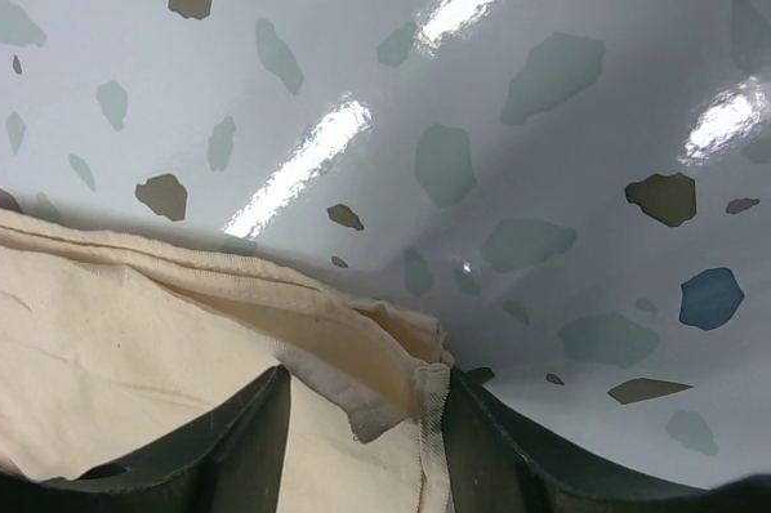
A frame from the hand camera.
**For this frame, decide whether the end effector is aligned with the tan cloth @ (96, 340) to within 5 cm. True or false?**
false

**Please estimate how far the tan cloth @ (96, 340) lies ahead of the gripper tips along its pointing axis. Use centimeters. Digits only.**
3.5

